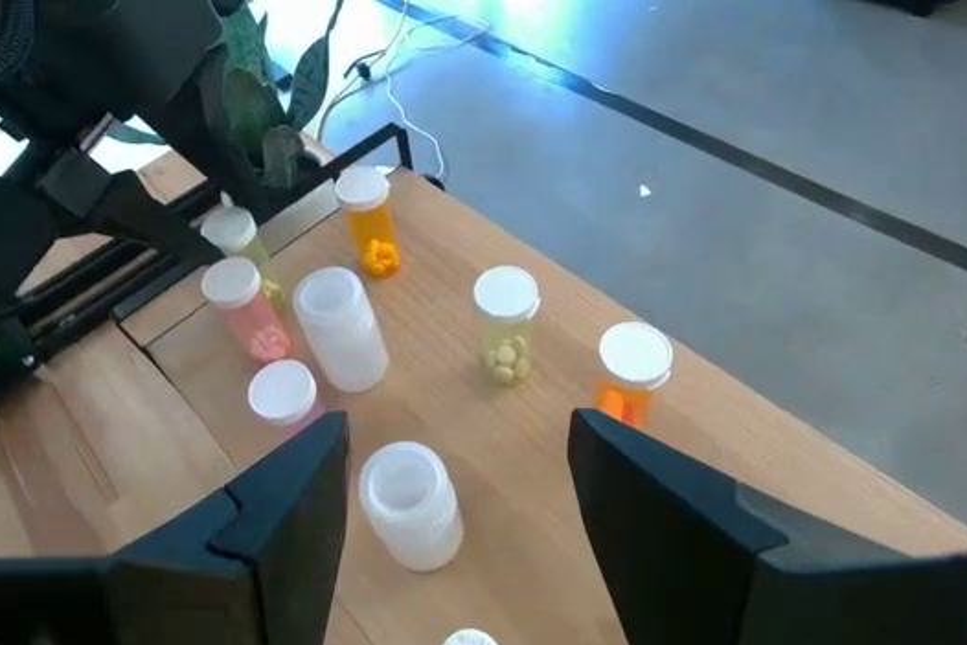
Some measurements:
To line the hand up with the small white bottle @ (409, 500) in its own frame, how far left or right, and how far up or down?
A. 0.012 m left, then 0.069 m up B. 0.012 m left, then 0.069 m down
B
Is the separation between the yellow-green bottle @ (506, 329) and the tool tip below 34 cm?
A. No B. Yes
B
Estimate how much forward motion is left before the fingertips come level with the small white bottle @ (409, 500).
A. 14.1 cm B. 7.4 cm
B
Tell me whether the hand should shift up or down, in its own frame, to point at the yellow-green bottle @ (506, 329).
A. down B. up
A
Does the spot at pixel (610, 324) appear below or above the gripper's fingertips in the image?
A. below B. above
B
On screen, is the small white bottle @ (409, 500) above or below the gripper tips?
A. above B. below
B
